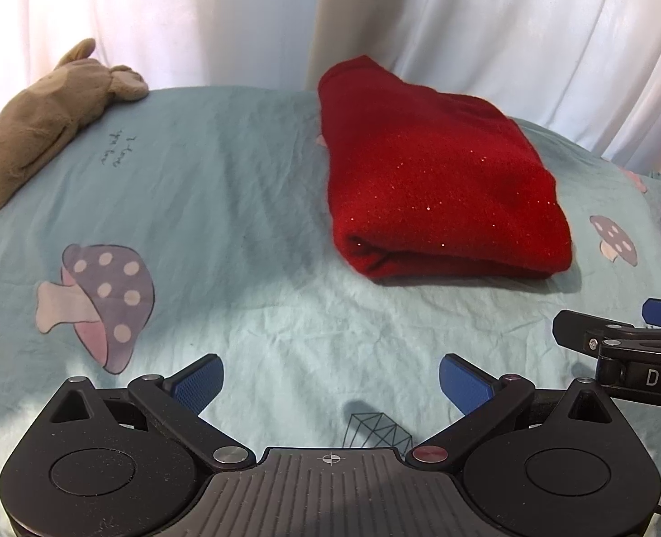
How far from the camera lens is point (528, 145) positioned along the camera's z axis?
285 mm

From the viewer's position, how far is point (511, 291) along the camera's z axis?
0.902 feet

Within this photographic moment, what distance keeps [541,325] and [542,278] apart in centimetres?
5.2

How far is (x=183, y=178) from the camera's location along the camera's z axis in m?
0.328

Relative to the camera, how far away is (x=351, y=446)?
0.194 metres

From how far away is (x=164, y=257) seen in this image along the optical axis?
26.9 cm

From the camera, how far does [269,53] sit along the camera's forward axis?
0.453 metres

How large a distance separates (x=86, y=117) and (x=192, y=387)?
497mm

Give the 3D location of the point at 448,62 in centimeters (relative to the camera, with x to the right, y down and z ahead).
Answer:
(19.5, -34.3, 46.2)

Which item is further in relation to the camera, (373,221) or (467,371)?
(373,221)

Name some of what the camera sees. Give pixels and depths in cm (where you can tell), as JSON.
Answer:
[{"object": "tan plush toy", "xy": [44, 116]}, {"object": "red knit garment", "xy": [438, 180], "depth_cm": 22.5}, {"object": "light blue mushroom-print sheet", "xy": [248, 211], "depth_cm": 30.5}]

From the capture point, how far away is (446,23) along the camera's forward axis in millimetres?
398

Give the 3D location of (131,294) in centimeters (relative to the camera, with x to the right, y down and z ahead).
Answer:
(-16.5, 2.1, 24.5)

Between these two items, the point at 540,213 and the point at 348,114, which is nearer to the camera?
the point at 540,213

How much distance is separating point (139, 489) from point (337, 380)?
184 millimetres

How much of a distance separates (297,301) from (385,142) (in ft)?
0.444

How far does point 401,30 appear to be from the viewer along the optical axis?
42.4 cm

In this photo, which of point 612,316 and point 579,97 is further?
point 579,97
